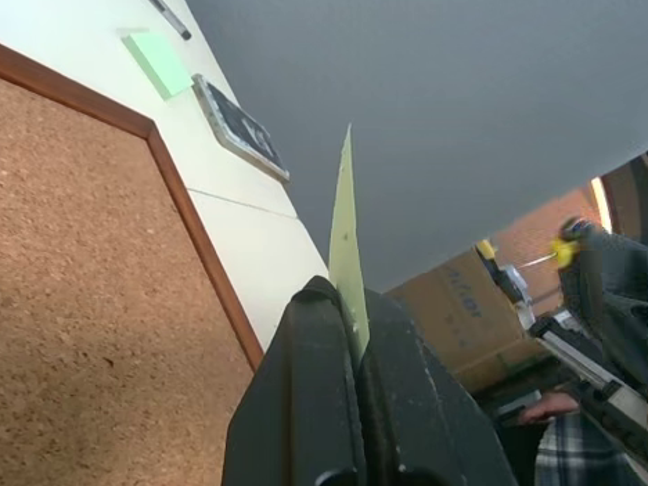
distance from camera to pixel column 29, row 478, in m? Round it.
0.13 meters
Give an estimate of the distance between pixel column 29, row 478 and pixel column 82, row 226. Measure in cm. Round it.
10 centimeters
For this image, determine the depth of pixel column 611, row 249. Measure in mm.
152 millimeters
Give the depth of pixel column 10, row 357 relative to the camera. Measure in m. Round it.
0.14 meters
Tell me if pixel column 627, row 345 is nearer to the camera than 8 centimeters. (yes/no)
No
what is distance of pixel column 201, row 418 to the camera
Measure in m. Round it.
0.21 meters
